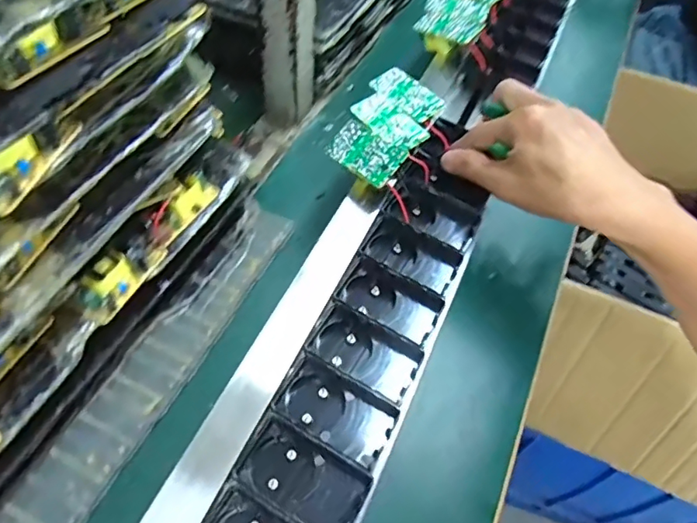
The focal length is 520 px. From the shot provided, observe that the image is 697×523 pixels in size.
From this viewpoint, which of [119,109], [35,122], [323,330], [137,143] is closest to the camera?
[35,122]

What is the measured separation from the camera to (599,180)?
1.150 ft

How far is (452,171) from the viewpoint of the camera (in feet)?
1.408

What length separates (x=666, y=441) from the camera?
54.7cm

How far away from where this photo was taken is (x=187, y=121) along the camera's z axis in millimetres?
372

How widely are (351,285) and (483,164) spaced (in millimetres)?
136

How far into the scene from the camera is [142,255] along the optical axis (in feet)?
1.159

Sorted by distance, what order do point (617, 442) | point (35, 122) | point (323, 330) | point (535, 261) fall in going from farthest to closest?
1. point (617, 442)
2. point (535, 261)
3. point (323, 330)
4. point (35, 122)

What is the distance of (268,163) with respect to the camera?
0.523 m

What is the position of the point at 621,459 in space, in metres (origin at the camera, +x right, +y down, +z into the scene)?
(0.304, 0.221, 0.580)

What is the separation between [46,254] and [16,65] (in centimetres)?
10.5

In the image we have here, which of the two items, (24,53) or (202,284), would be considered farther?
(202,284)

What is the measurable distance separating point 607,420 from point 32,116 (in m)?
0.583

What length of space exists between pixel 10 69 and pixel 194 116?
0.143 meters

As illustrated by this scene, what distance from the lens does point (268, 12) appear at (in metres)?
0.459

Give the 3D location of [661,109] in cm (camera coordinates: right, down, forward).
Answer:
(45.5, -22.2, 75.6)

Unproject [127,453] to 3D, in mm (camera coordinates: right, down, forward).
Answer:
(-150, 130, 353)

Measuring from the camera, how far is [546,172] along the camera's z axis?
361 millimetres

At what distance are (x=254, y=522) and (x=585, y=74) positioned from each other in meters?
0.719

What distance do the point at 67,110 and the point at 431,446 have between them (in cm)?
31.9

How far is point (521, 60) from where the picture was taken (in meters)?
0.539

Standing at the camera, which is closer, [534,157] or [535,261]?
[534,157]

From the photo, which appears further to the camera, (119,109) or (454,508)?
(454,508)
